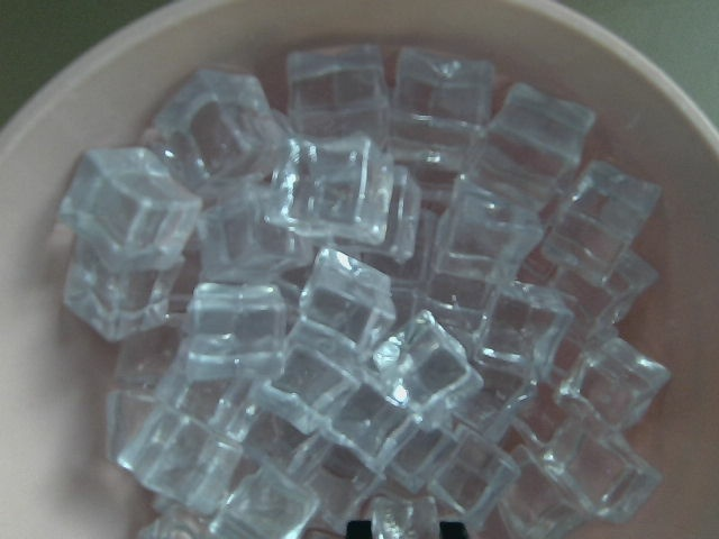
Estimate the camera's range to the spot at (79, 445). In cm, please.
~15.1cm
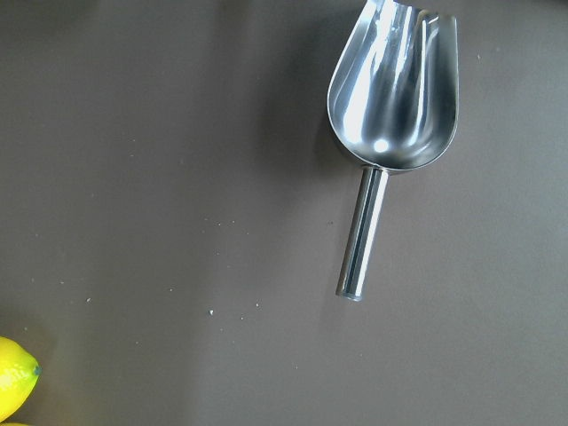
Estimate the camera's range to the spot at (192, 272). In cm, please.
~33.3cm
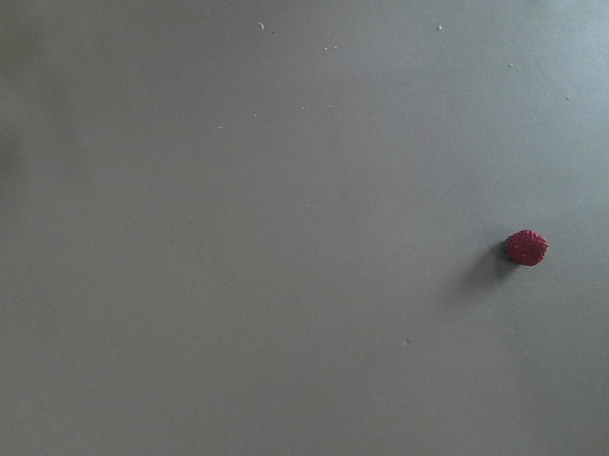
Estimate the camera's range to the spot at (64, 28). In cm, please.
~35.7cm
